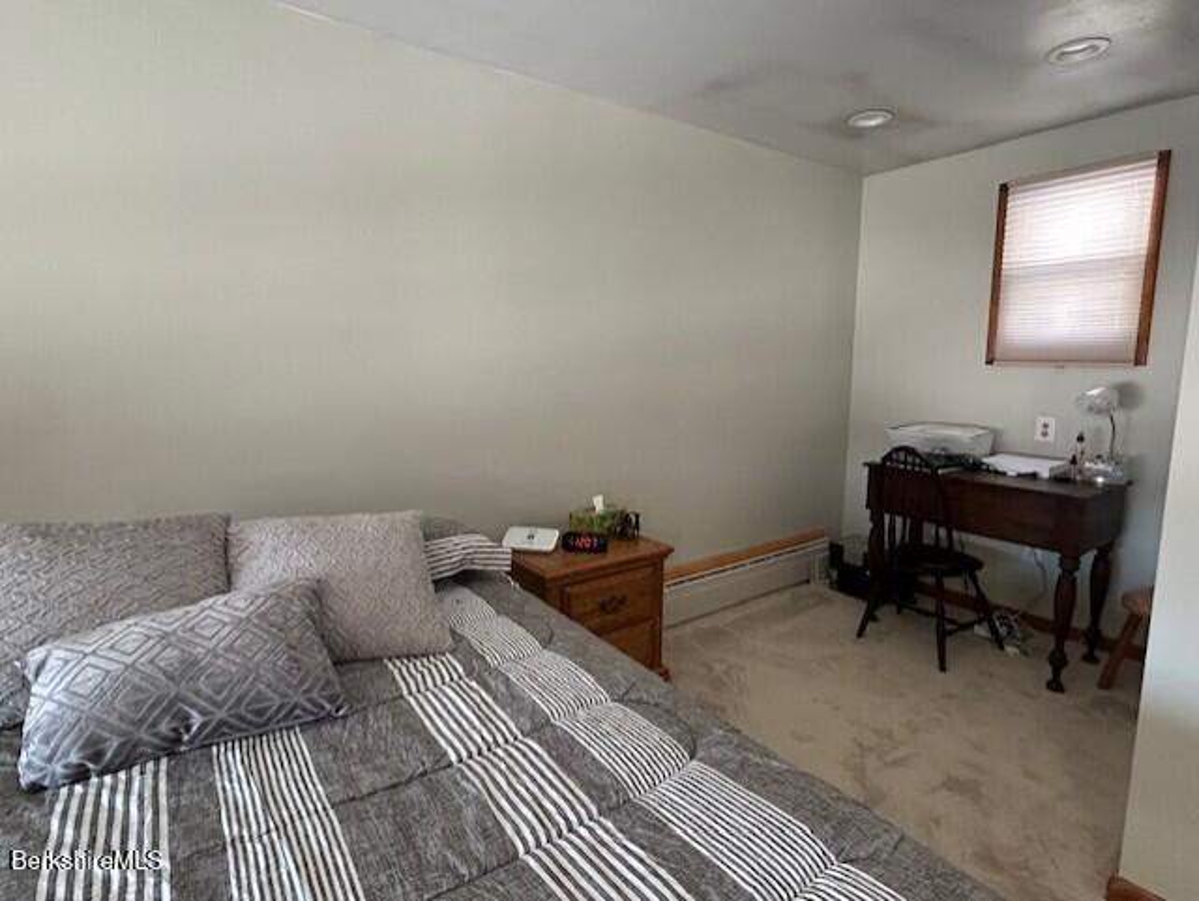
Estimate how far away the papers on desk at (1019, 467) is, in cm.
281.6
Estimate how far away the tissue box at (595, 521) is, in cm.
252.5
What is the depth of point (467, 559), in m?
1.868
